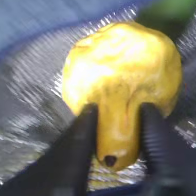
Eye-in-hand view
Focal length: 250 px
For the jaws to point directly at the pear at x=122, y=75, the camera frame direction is up.
